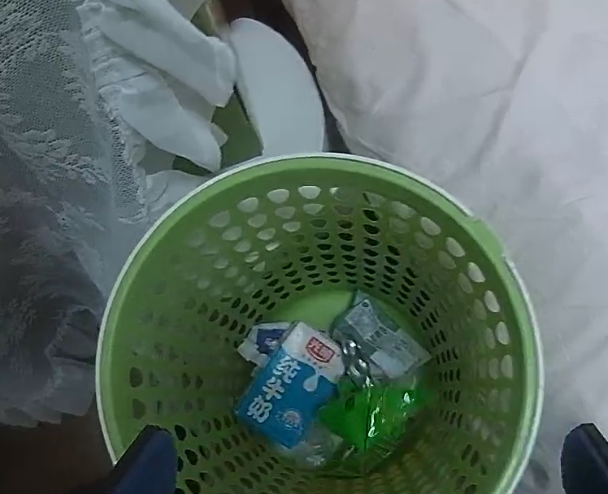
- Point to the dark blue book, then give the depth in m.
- No dark blue book in this image.
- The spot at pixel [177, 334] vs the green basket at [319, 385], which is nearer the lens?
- The spot at pixel [177, 334].
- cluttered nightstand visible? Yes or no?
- No.
